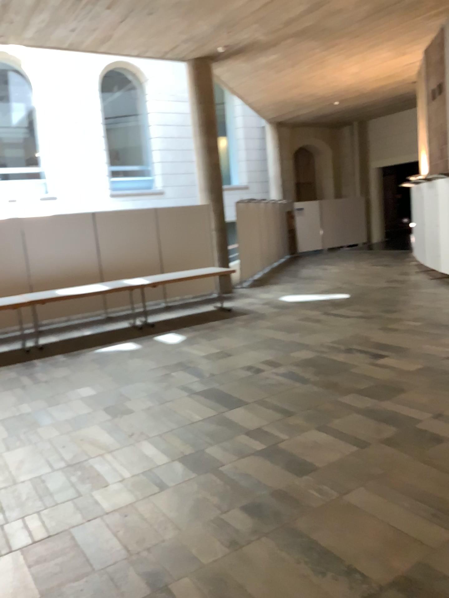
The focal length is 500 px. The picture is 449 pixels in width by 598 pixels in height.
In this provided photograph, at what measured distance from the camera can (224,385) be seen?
15.9 feet

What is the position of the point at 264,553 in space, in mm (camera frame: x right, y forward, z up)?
(191, 2352, -1224)

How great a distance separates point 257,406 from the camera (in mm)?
4207

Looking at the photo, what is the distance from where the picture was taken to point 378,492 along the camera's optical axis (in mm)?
2760

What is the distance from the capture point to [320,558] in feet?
7.49

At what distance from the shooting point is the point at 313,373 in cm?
489

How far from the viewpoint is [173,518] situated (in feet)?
8.85

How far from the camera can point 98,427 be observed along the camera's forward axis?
406 centimetres

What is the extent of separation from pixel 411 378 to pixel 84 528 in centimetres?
305

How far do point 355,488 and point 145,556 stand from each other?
1204mm

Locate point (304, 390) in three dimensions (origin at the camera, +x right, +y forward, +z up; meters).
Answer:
(0.72, 4.48, -0.87)

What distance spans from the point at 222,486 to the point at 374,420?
1.34 meters

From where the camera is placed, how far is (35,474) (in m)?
3.38

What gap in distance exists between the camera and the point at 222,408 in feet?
13.9

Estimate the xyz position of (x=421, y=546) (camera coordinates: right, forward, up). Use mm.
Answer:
(902, 2295, -1162)

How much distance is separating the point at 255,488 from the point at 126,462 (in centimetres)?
97
